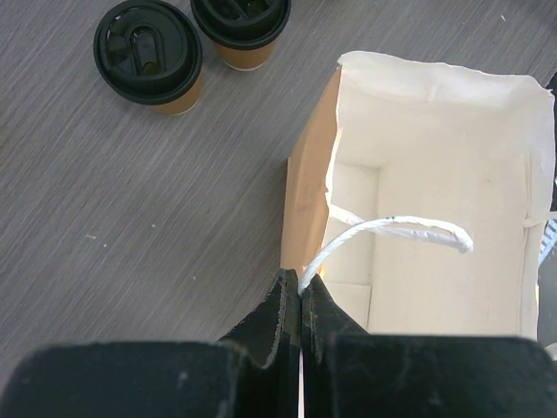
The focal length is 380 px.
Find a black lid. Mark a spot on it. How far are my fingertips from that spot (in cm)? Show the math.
Where the fingertips would meet: at (299, 278), depth ≈ 14.9 cm
Black lid: at (148, 48), depth ≈ 31.3 cm
Forward = object depth - fingertip depth = 31.3 - 14.9 = 16.4 cm
Right of the fingertips ≈ -13.0 cm
Down from the fingertips ≈ -17.2 cm
Straight-line distance = sqrt(forward^2 + right^2 + down^2) = sqrt(16.4^2 + (-13.0)^2 + (-17.2)^2) = 27.1 cm
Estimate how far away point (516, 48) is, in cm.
46.6
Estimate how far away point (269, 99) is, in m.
0.429
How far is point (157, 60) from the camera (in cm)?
31.4
